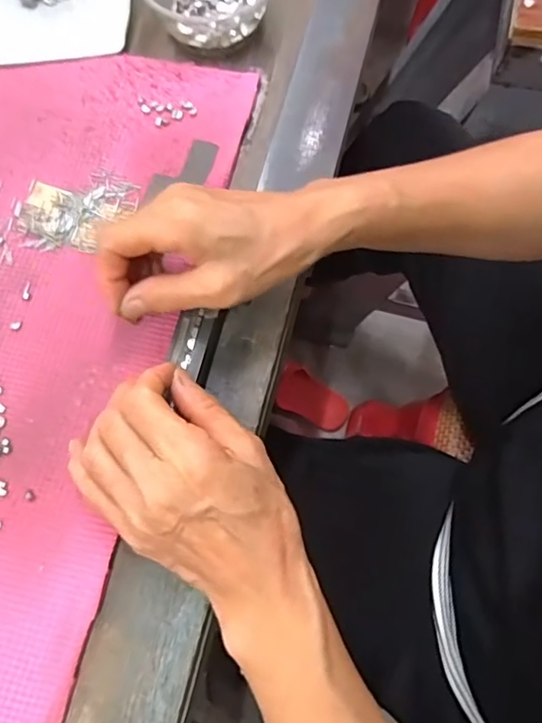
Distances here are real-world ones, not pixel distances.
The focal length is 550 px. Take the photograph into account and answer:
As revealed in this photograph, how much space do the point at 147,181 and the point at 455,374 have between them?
0.379 metres

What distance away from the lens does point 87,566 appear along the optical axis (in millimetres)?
313

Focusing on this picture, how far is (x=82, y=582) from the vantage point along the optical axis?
310 millimetres

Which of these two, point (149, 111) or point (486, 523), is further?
point (486, 523)

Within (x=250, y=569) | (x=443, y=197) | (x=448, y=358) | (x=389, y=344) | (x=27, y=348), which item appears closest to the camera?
(x=250, y=569)

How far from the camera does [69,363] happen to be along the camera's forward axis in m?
0.342

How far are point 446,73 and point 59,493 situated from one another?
2.794ft

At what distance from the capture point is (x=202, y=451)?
0.846ft

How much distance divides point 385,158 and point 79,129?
351 millimetres

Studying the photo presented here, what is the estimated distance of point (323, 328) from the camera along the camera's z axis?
3.517ft

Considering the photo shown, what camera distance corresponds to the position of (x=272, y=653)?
26.9 cm

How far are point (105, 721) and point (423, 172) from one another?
34.5 cm

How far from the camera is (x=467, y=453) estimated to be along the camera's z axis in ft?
1.897

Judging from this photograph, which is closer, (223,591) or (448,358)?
(223,591)

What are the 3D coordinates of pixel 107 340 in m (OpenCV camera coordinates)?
(-0.105, -0.014, 0.345)

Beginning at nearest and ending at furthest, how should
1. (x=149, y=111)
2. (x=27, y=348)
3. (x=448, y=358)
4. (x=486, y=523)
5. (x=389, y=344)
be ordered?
(x=27, y=348) < (x=149, y=111) < (x=486, y=523) < (x=448, y=358) < (x=389, y=344)

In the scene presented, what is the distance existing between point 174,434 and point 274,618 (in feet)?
0.318

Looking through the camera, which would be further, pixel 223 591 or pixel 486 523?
pixel 486 523

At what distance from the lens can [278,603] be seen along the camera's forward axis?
267 millimetres

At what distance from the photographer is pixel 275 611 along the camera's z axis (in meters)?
0.267

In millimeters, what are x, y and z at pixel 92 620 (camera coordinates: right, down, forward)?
(-98, 140, 307)

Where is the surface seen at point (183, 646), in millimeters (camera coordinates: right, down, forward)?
(-49, 155, 313)

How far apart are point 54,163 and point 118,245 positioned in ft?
0.506
